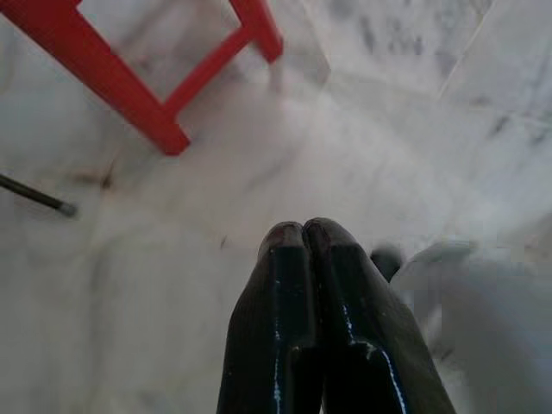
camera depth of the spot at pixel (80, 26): 41cm
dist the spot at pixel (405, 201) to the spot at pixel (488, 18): 38cm
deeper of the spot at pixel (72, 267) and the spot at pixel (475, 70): The spot at pixel (72, 267)
